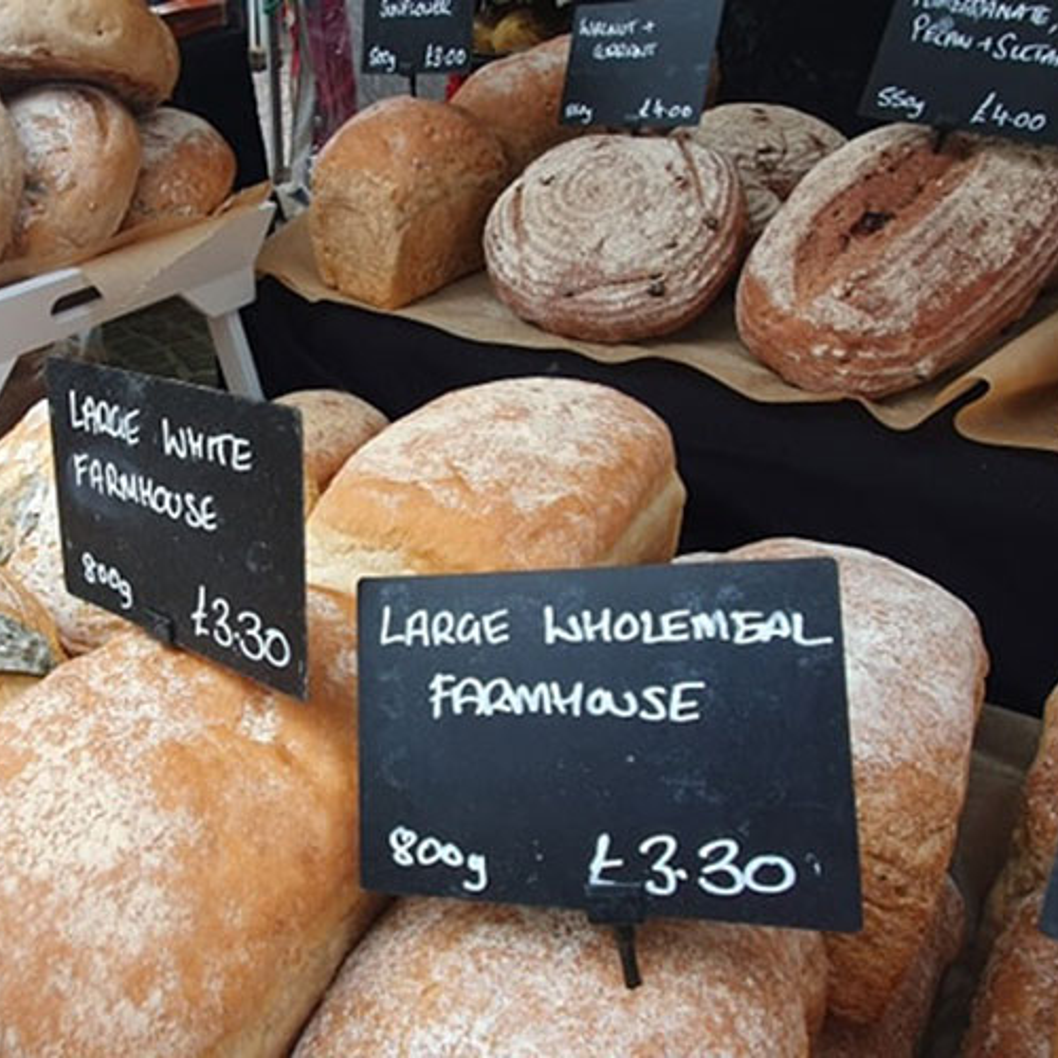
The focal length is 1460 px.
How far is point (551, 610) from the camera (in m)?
0.45
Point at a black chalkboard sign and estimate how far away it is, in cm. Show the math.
Location: (614, 741)
Opposite edges: (365, 722), (851, 767)
Span in pixels = sqrt((851 - 365)^2 + (767 - 722)^2) = 488 px
Real span: about 14.9 cm
Depth = focal length * real span / span in pixels = 1460 * 14.9 / 488 = 44.6 cm
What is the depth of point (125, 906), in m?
0.47
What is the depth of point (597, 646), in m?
0.45
